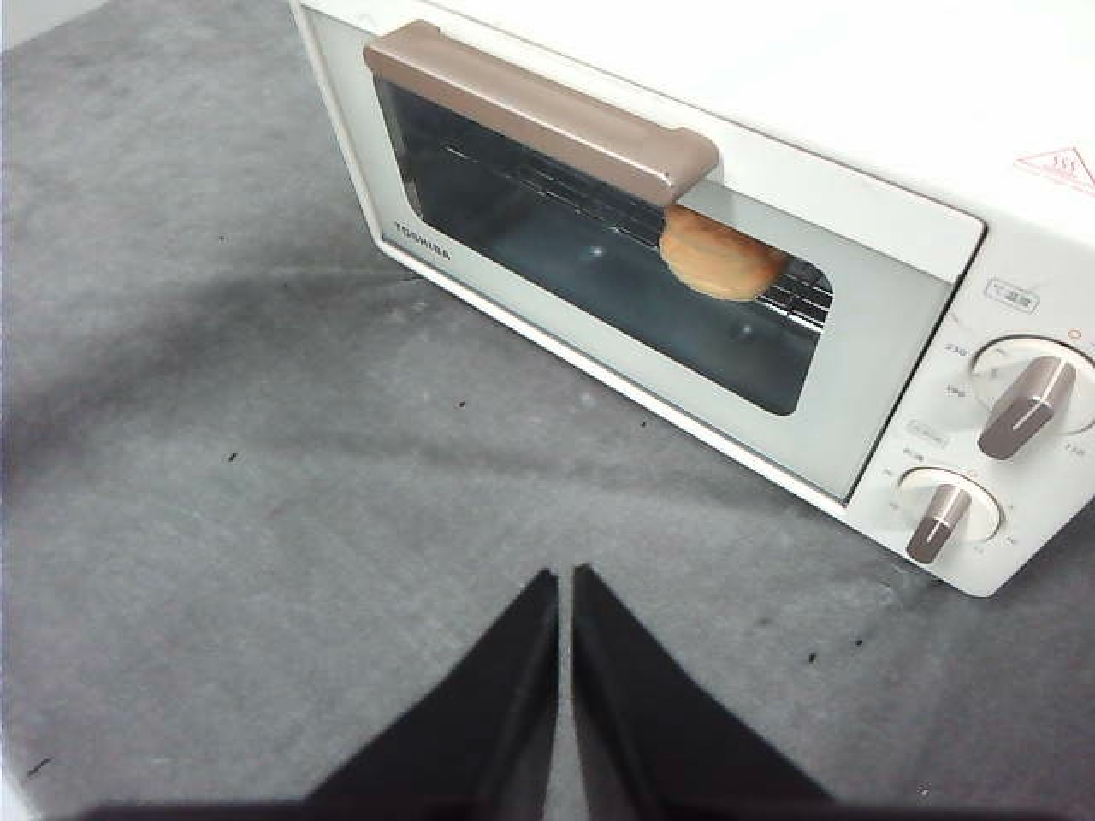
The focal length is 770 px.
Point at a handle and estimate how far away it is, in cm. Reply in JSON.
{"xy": [644, 158], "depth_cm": 23.2}
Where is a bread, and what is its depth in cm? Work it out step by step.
Location: (712, 257)
Opposite edges: (660, 234), (769, 284)
Apparent size = sqrt((769 - 660)**2 + (284 - 234)**2) = 120 px
Actual size ~ 5.0 cm
Depth = focal length * actual size / apparent size = 770 * 5.0 / 120 = 32.1 cm
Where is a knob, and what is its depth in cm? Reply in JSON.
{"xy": [948, 508], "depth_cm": 27.2}
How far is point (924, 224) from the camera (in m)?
0.21
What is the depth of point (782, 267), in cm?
30.0
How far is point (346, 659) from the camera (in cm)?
34.5
